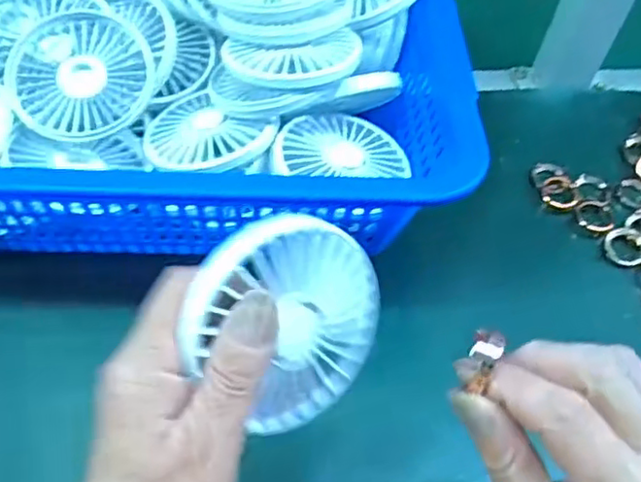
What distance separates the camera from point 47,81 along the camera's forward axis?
41.1 centimetres

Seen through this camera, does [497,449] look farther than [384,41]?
No

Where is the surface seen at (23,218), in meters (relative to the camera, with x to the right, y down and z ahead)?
(-0.173, -0.013, 0.377)

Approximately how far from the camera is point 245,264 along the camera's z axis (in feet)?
0.779

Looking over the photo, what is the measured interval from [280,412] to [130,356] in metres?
0.069

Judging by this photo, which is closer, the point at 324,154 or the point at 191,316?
the point at 191,316

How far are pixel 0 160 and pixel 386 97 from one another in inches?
9.66

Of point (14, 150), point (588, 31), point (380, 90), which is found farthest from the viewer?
point (588, 31)

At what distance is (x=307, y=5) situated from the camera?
0.423 m

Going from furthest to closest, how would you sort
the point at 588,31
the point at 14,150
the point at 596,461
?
1. the point at 588,31
2. the point at 14,150
3. the point at 596,461

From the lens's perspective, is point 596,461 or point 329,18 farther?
point 329,18

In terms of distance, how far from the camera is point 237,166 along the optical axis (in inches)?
15.53

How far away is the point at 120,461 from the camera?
0.218 meters

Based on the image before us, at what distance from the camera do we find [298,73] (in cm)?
38.4

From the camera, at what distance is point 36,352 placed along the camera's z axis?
389 mm

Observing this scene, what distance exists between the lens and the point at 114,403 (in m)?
0.227

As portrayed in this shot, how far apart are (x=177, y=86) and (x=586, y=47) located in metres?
0.327

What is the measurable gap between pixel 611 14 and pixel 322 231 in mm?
369

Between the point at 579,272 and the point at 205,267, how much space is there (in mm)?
316

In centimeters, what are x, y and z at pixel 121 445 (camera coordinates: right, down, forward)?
(-6.8, 7.0, 22.0)

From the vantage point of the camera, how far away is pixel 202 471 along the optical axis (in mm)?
218

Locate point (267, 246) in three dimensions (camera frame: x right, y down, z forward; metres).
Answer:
(-0.020, 0.002, 0.241)

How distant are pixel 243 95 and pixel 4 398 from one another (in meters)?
0.230
